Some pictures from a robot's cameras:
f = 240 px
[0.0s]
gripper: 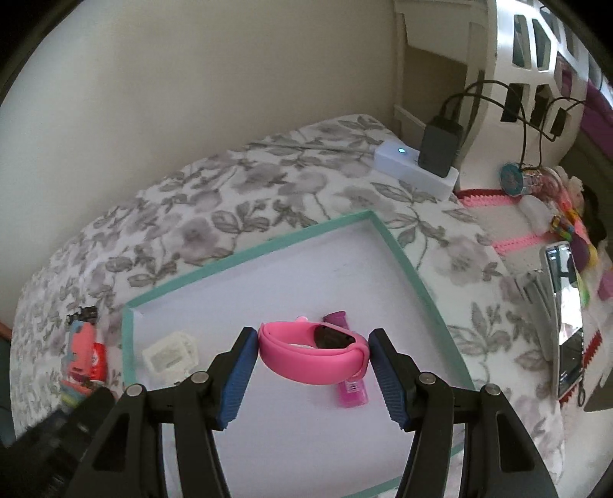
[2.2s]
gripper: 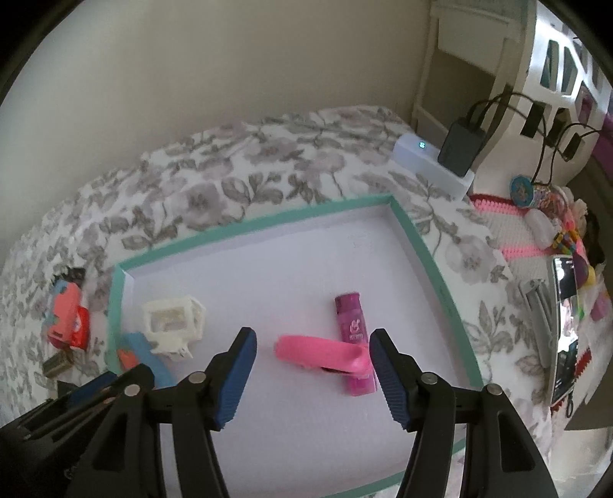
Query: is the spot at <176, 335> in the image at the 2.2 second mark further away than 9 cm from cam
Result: Yes
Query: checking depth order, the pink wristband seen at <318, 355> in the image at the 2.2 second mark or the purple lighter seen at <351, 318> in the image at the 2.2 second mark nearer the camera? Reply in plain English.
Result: The pink wristband is nearer the lens.
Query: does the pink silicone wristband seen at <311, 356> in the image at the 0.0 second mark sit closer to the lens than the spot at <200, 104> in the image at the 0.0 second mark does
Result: Yes
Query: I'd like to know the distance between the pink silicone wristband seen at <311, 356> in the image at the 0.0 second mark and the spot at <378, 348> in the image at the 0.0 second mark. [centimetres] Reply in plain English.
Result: I get 3.1 cm.
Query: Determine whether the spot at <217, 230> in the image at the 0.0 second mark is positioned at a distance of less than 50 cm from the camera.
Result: Yes
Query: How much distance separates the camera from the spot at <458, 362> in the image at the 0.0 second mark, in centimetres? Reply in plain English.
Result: Looks like 14.9 cm.
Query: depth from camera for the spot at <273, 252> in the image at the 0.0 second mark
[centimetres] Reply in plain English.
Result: Maybe 22.9 cm.
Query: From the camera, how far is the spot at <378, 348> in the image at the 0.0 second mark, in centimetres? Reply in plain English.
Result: The depth is 10.0 cm.
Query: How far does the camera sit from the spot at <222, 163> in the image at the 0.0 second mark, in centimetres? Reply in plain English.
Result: Estimated at 35.4 cm.
